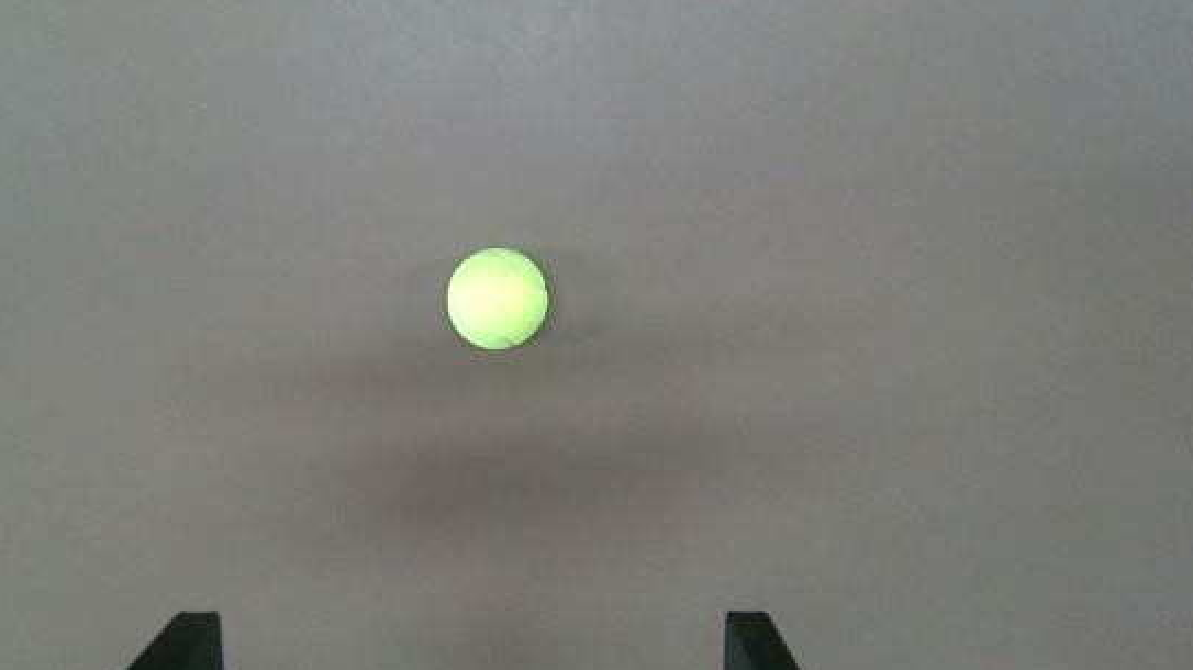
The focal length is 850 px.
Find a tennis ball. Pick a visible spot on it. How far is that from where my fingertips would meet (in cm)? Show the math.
Where the fingertips would meet: pixel (476, 625), depth: about 16.4 cm
Tennis ball: pixel (495, 299), depth: about 53.8 cm
Ahead = object depth - fingertip depth = 53.8 - 16.4 = 37.4 cm
Right of the fingertips: about -1.1 cm
Down from the fingertips: about -6.5 cm
Distance = sqrt(ahead^2 + right^2 + down^2) = sqrt(37.4^2 + (-1.1)^2 + (-6.5)^2) = 38.0 cm
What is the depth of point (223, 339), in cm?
59.8
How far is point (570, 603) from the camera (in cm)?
63.4
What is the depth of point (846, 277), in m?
0.586
